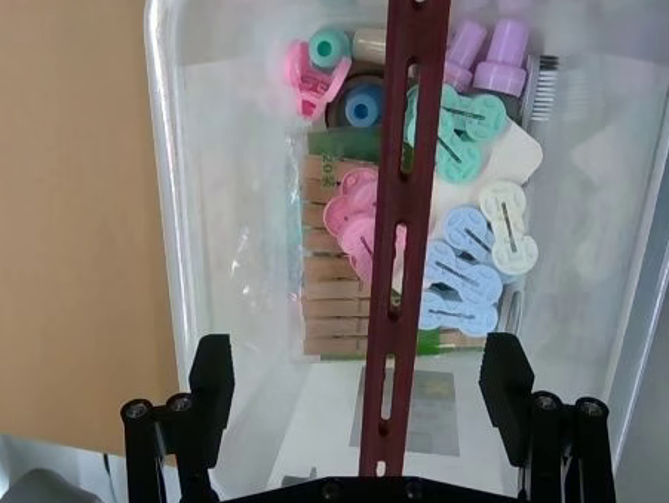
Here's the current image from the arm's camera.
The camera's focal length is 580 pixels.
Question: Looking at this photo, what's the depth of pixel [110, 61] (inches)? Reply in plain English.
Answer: Its depth is about 16.3 in.

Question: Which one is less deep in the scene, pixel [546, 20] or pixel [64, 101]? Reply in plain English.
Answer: The nearer one is pixel [546, 20].

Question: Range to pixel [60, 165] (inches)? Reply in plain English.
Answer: About 17.7 in from the camera.

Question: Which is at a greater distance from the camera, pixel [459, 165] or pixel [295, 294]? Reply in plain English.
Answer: The farther one is pixel [295, 294].

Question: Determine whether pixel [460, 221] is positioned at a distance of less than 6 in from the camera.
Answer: Nope.

